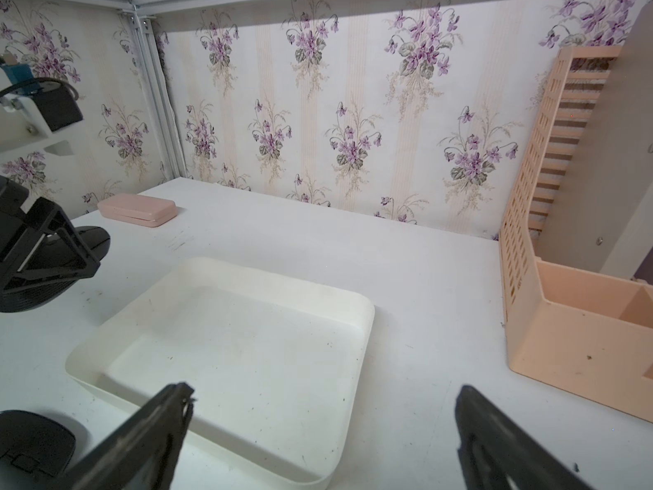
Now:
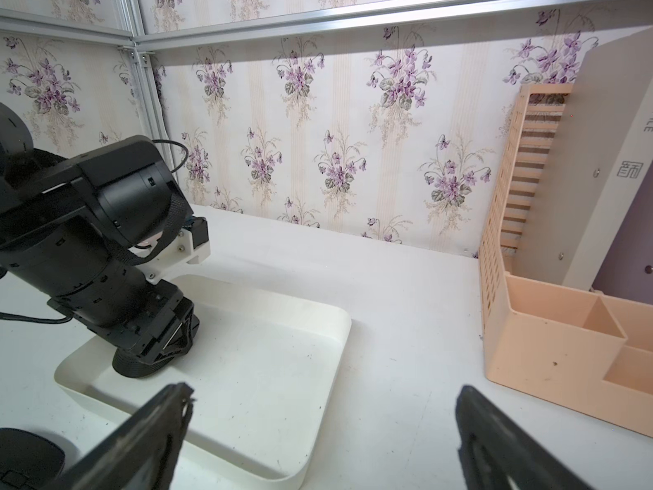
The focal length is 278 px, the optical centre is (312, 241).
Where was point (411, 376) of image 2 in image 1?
[429, 365]
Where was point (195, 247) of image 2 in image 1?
moved
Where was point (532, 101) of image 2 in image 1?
[572, 67]
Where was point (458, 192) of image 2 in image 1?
[480, 169]
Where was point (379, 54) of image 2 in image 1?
[399, 15]
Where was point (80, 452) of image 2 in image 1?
[90, 437]
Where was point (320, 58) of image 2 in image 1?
[334, 20]
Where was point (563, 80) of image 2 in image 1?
[610, 42]
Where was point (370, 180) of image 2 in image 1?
[385, 156]
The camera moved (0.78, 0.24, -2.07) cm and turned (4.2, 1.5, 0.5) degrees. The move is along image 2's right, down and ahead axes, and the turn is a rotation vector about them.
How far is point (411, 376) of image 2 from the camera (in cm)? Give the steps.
Same point in image 1: (429, 365)
Lens distortion: small, but non-square pixels can throw off triangulation
Estimated depth ≈ 30.9 cm
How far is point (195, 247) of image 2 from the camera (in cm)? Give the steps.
Same point in image 1: it moved, so can't triangulate
Estimated depth ≈ 32.3 cm
